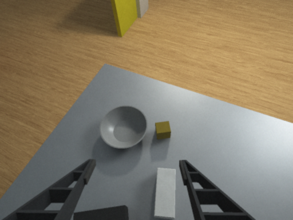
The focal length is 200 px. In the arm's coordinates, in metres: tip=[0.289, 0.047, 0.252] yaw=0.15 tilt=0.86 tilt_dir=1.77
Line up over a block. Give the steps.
Block: at (165, 193)
Going straight down, the gripper lands at: (152, 206)
Error right in the image ~ 0.029 m
Error up in the image ~ 0.022 m
Image right, in the arm's axes = (cos(yaw), sin(yaw)) = (cos(0.15), sin(0.15)) = (0.989, 0.149)
Image up, in the arm's axes = (-sin(yaw), cos(yaw)) = (-0.149, 0.989)
Move = error right * image right + error up * image up = 0.029 * (0.989, 0.149) + 0.022 * (-0.149, 0.989) = (0.025, 0.026) m
Target = tip + move = (0.289, 0.047) + (0.025, 0.026) = (0.314, 0.073) m
Distance to move = sqrt(0.025**2 + 0.026**2) = 0.036 m
Lined up before the move (within 0.02 m)? 0.036 >= 0.02, so no
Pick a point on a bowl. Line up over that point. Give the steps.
Bowl: at (123, 126)
Going straight down, the gripper lands at: (152, 206)
Error right in the image ~ -0.076 m
Error up in the image ~ 0.197 m
Image right, in the arm's axes = (cos(yaw), sin(yaw)) = (cos(0.15), sin(0.15)) = (0.989, 0.149)
Image up, in the arm's axes = (-sin(yaw), cos(yaw)) = (-0.149, 0.989)
Move = error right * image right + error up * image up = -0.076 * (0.989, 0.149) + 0.197 * (-0.149, 0.989) = (-0.105, 0.184) m
Target = tip + move = (0.289, 0.047) + (-0.105, 0.184) = (0.184, 0.231) m
Distance to move = sqrt((-0.105)**2 + 0.184**2) = 0.212 m
Lined up before the move (within 0.02 m)? 0.212 >= 0.02, so no
